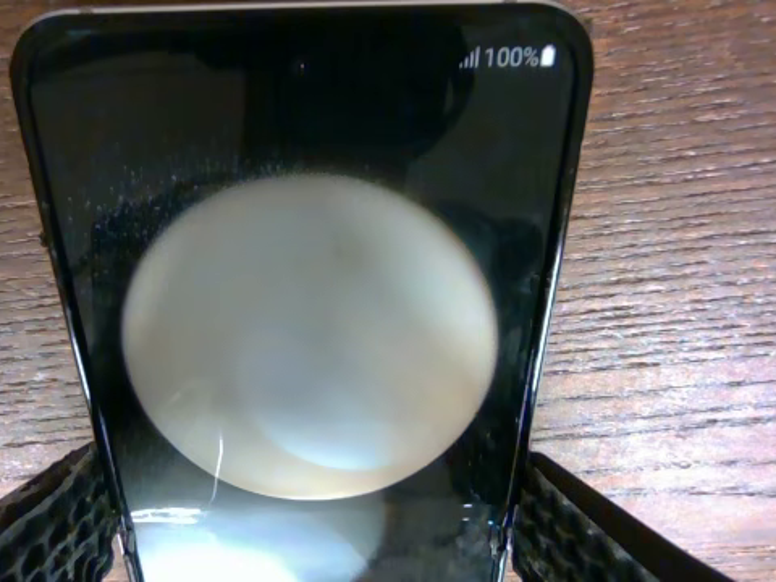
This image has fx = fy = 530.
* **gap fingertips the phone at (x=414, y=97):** 6.6 cm
